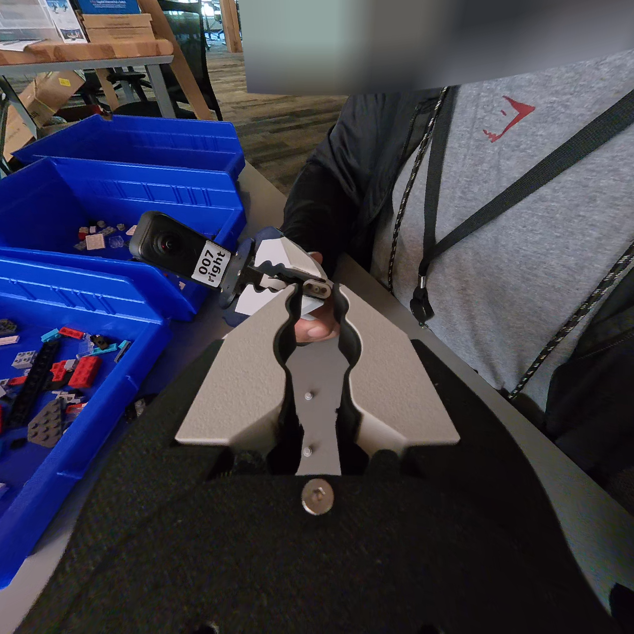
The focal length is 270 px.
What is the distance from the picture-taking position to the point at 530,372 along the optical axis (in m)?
0.246

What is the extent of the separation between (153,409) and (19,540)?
0.713 ft

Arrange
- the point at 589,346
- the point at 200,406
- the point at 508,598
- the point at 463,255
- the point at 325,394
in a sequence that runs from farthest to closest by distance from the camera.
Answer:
1. the point at 325,394
2. the point at 463,255
3. the point at 589,346
4. the point at 200,406
5. the point at 508,598

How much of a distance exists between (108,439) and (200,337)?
0.129 meters

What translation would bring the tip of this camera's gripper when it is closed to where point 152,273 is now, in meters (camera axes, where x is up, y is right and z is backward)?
(0.026, -0.160, -0.105)

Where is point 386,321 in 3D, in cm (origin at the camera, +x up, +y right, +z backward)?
(-0.2, 2.7, -10.5)

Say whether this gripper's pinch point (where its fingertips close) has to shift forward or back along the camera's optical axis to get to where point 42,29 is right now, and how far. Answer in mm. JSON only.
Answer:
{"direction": "forward", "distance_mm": 799}

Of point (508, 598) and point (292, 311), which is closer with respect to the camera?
point (508, 598)

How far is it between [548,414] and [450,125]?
0.283 meters

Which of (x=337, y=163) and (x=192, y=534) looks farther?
(x=337, y=163)

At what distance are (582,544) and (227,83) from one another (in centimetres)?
617.8

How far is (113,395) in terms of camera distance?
0.740 feet

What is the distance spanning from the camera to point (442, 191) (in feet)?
0.834

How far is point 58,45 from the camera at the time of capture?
951 mm

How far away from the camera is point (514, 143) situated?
199 mm

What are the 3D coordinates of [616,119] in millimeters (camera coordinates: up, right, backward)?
(114, 172, -153)

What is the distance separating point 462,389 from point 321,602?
59mm

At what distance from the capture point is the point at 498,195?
217 mm

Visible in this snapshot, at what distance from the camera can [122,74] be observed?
1.692m

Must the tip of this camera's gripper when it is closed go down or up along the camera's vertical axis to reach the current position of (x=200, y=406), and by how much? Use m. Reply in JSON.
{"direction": "down", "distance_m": 0.040}

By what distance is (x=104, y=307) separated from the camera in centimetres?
27.2

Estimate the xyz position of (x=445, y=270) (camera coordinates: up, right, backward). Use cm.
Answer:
(4.8, 13.3, -27.5)

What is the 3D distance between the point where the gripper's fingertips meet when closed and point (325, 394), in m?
0.165

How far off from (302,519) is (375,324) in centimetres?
6.9

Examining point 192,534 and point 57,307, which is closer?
point 192,534

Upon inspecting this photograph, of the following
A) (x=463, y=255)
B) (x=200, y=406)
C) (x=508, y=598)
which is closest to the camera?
(x=508, y=598)

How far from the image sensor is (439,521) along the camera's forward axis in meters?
0.047
